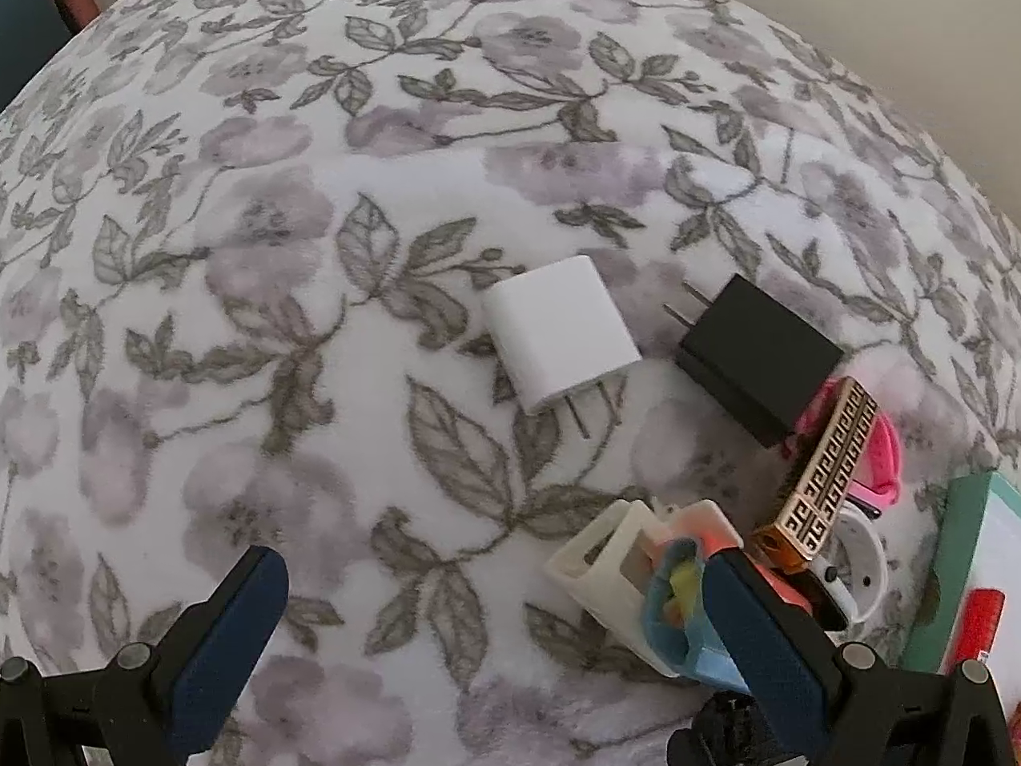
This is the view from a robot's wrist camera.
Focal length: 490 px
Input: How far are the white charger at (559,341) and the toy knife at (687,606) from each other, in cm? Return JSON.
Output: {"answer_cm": 9}
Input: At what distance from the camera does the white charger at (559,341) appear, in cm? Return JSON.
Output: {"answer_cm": 15}
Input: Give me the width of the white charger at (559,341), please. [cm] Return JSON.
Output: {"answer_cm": 4}
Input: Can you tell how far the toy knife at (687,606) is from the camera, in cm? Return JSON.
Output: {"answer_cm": 12}
